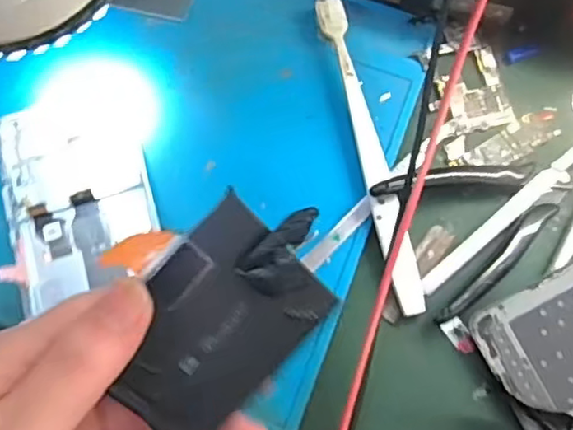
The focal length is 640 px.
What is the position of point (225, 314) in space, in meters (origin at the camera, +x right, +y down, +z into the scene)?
(-0.021, 0.035, 0.227)

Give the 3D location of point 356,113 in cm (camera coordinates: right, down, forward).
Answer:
(3.9, -5.6, 34.7)

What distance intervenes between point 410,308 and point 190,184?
0.13 metres

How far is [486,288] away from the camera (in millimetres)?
320

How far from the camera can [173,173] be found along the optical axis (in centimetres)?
35.1

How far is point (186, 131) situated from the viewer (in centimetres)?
36.0

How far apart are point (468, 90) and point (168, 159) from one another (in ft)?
0.57

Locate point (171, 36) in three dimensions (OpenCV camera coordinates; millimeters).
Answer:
(-68, -106, 374)

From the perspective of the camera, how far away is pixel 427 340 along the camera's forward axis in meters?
0.32

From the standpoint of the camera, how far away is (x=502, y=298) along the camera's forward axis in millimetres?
318

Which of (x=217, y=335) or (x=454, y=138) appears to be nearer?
(x=217, y=335)

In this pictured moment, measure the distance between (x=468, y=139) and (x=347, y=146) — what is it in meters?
0.07

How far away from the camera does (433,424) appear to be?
314 millimetres

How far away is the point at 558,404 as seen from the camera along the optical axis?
308mm

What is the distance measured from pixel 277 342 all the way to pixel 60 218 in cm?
16.1

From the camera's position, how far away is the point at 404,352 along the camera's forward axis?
1.062 feet

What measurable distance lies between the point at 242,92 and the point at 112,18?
0.298 feet

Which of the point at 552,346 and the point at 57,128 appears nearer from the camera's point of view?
the point at 552,346

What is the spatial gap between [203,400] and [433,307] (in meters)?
0.14

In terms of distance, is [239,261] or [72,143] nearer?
[239,261]

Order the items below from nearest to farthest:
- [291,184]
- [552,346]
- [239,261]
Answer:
[239,261]
[552,346]
[291,184]

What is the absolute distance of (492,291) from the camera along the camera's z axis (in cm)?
32.0

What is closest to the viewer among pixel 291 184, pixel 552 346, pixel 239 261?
pixel 239 261
